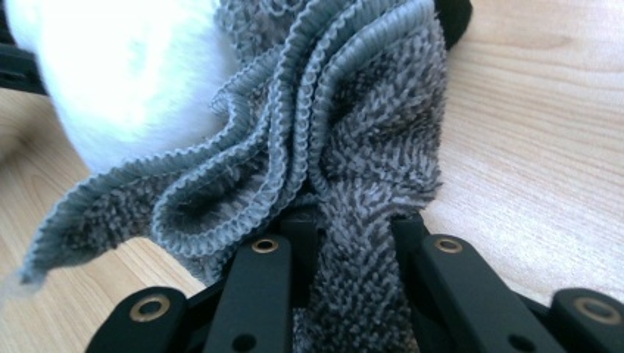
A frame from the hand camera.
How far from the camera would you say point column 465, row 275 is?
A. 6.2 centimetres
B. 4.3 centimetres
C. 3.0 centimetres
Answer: A
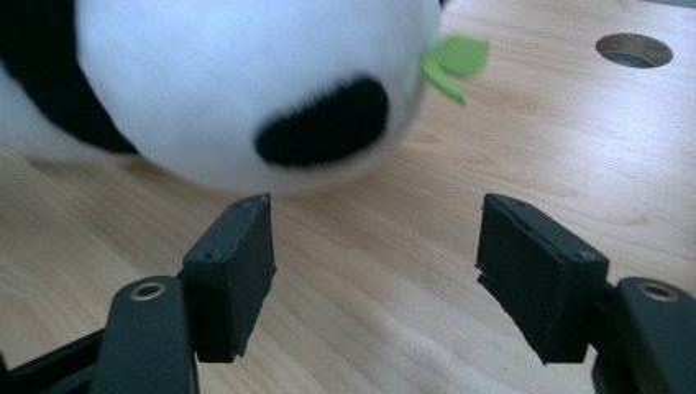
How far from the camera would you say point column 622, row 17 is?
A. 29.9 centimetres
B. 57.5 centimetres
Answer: A
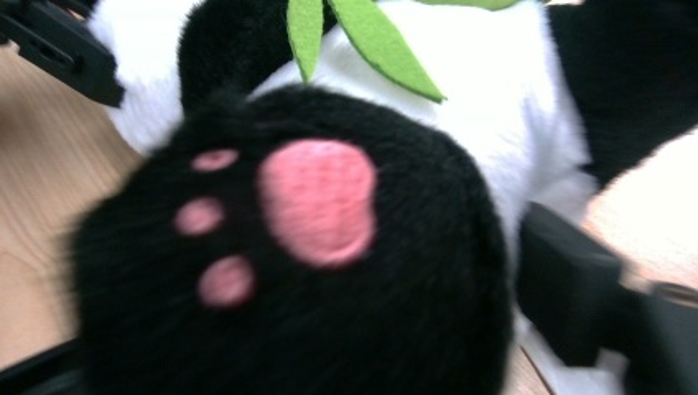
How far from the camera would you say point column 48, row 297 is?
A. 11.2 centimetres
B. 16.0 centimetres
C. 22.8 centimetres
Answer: B
